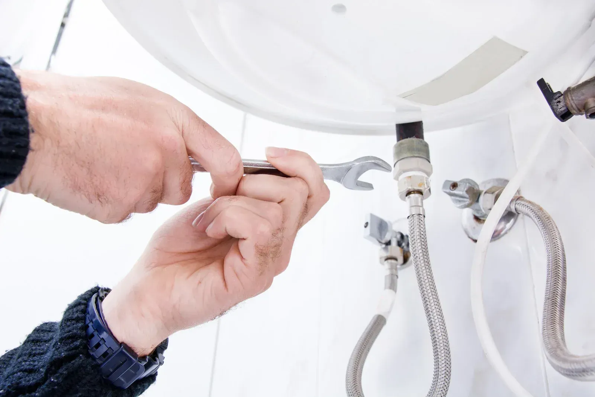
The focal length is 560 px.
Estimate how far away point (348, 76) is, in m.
0.368
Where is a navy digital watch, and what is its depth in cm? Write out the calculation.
Position in the image: (117, 351)
Edges: (87, 303), (140, 378)
Size in pixels = √((140 - 87)² + (378 - 303)²) = 92 px
Actual size ≈ 6.4 cm
Distance from the camera = focal length × actual size / size in pixels = 560 × 6.4 / 92 = 39.0 cm
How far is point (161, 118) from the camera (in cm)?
33.7
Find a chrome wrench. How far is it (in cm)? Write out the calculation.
Position in the image: (329, 170)
Edges: (193, 166), (389, 170)
Size in pixels = √((389 - 193)² + (170 - 166)²) = 196 px
Actual size ≈ 14.1 cm
Distance from the camera = focal length × actual size / size in pixels = 560 × 14.1 / 196 = 40.3 cm
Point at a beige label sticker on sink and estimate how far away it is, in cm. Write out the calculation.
Position in the image: (468, 74)
Edges: (413, 101), (518, 47)
Size in pixels = √((518 - 413)² + (101 - 47)²) = 118 px
Actual size ≈ 7.4 cm
Distance from the camera = focal length × actual size / size in pixels = 560 × 7.4 / 118 = 35.1 cm
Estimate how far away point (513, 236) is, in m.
0.436
